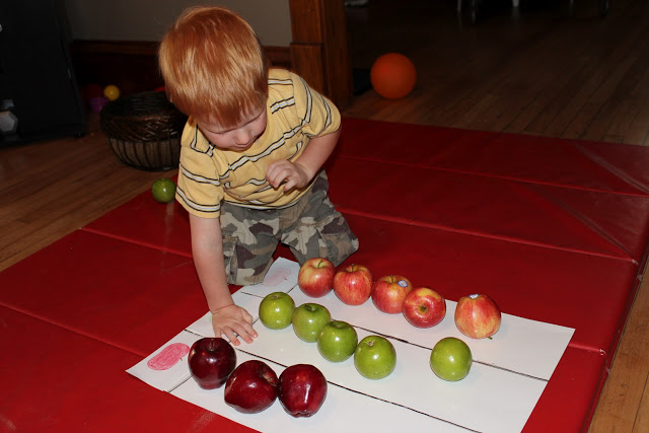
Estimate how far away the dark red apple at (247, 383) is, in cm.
129.5
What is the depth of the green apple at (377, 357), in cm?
134.5
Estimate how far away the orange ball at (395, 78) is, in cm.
323.6
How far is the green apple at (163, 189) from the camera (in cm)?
225.4
